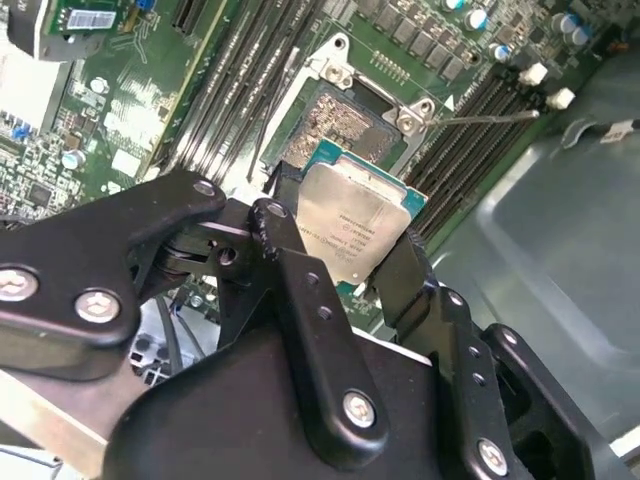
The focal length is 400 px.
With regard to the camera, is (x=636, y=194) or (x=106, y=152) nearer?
(x=636, y=194)

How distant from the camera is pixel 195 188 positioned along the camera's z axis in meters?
0.105

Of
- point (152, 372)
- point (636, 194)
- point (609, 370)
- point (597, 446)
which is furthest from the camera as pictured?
point (152, 372)

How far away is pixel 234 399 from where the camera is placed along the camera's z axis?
0.063m

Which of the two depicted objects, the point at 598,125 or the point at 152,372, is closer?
the point at 598,125

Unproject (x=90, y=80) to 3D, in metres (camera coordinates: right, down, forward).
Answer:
(-0.118, -0.081, 0.204)

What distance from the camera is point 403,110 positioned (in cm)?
20.9

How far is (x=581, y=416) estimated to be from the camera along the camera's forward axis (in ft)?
0.317

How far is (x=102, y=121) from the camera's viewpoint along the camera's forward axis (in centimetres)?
21.4

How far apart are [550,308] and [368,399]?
0.133 m

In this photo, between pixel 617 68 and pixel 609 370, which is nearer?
pixel 609 370

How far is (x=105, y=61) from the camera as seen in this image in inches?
7.85

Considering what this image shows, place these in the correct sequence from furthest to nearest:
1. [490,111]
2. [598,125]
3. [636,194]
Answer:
[490,111]
[598,125]
[636,194]

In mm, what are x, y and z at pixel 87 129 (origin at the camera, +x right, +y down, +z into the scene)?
(-126, -59, 214)

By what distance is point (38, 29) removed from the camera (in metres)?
0.131

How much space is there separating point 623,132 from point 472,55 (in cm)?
7.8

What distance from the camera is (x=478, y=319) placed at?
0.647 ft

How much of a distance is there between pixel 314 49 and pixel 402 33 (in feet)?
0.143

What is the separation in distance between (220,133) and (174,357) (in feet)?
0.429

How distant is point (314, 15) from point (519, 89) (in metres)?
0.110

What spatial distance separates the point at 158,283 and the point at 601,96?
223mm

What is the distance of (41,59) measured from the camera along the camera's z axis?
0.140 m

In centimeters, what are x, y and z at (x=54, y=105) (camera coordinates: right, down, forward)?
(-13.9, -6.9, 20.5)
